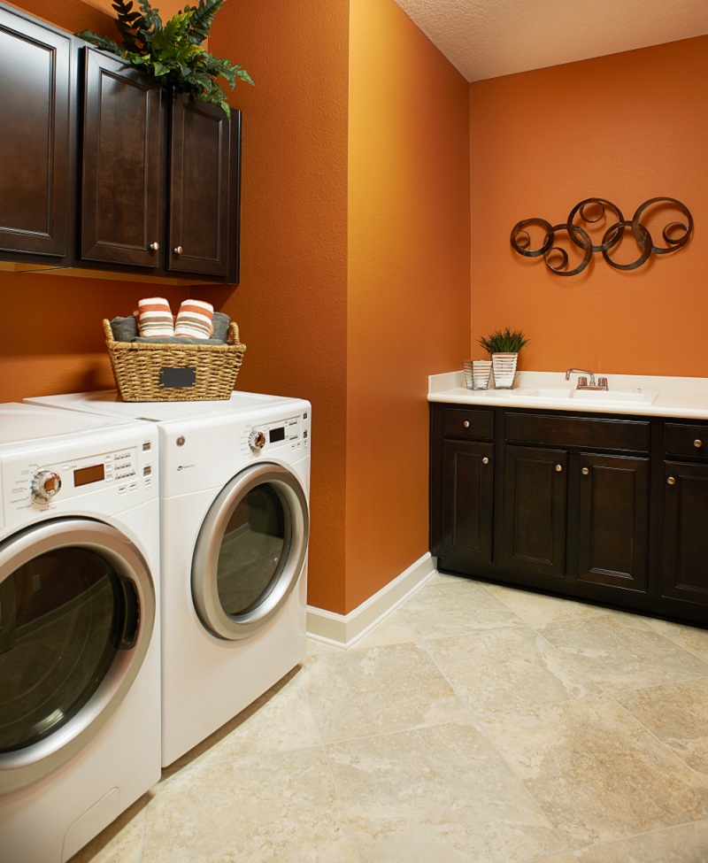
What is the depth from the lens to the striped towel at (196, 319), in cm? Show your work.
Opposite edges: (194, 299), (194, 339)
Actual span across the line of sight ≈ 13.3 cm
Apparent span = 339 − 299 = 40 px
Focal length ≈ 610 px
Distance from the camera = focal length × actual span / apparent span = 610 × 13.3 / 40 = 202.8 cm
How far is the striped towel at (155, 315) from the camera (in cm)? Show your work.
Opposite edges: (155, 297), (155, 337)
Actual span across the line of sight ≈ 13.0 cm
Apparent span = 337 − 297 = 40 px
Distance from the camera = focal length × actual span / apparent span = 610 × 13.0 / 40 = 198.2 cm
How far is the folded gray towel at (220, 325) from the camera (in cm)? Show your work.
Opposite edges: (222, 312), (217, 340)
Actual span across the line of sight ≈ 10.2 cm
Apparent span = √((222 − 217)² + (340 − 312)²) = 28 px
Distance from the camera = focal length × actual span / apparent span = 610 × 10.2 / 28 = 222.2 cm
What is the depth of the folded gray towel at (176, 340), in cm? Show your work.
Opposite edges: (132, 339), (223, 342)
Actual span across the line of sight ≈ 29.6 cm
Apparent span = √((223 − 132)² + (342 − 339)²) = 91 px
Distance from the camera = focal length × actual span / apparent span = 610 × 29.6 / 91 = 198.4 cm
